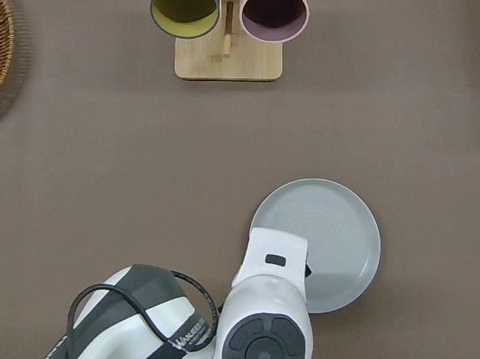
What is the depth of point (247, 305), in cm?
51.1
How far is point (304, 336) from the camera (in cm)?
50.1
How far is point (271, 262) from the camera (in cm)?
63.5
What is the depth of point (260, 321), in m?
0.493
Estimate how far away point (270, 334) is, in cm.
49.0
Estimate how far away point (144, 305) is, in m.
0.527
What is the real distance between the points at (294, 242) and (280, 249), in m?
0.017
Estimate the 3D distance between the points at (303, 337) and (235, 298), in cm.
7.9
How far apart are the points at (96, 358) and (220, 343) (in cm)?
10.1
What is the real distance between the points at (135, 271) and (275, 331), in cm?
14.4
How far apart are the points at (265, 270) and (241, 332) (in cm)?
14.6
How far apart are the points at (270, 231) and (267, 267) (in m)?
0.040
